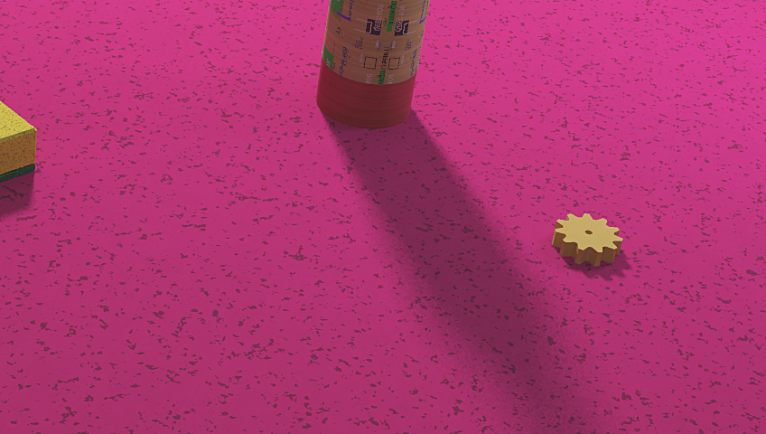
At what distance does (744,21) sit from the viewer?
1.71 meters

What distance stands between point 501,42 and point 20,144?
0.48 m

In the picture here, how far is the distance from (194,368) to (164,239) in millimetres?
143

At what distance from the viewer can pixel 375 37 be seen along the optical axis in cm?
140.3

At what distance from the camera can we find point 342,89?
143.4 centimetres

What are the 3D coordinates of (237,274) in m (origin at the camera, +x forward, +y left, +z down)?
(1.260, 0.099, 0.039)

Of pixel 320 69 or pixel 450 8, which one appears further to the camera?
pixel 450 8

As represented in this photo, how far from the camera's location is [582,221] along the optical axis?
1355 millimetres

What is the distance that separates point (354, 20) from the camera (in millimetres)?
1400

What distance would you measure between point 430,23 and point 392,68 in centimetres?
20.3

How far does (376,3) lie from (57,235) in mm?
303

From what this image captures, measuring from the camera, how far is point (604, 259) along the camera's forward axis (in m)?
1.34

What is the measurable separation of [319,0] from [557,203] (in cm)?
34.3

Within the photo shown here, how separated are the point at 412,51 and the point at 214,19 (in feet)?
0.71

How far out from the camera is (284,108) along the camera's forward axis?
1.46 m

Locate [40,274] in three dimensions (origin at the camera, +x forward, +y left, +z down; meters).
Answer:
(1.227, 0.227, 0.038)

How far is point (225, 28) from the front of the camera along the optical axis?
155.1cm

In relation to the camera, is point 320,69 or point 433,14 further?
point 433,14

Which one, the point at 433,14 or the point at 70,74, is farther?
the point at 433,14

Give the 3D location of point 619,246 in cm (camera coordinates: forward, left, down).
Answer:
(134.3, -17.1, 2.1)

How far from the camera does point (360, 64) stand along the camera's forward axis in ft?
4.65
